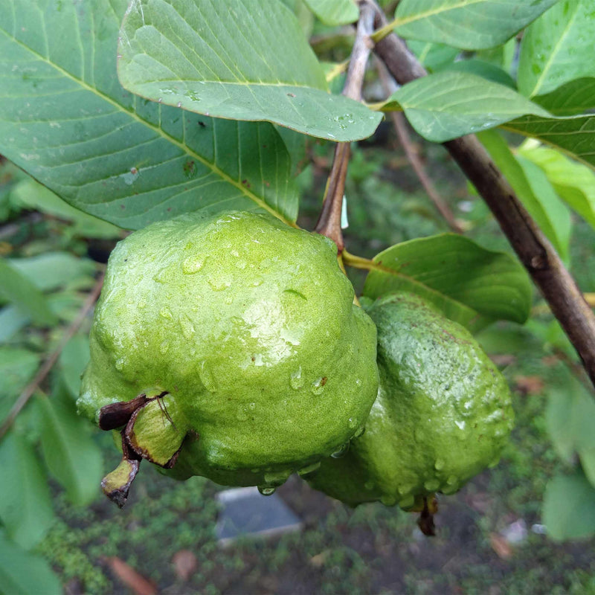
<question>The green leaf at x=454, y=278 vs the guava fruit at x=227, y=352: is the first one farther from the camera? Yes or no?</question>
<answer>Yes.</answer>
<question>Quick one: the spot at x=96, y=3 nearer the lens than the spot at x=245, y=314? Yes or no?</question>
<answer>No.</answer>
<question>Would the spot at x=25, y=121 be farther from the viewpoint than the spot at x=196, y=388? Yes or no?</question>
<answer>Yes.</answer>
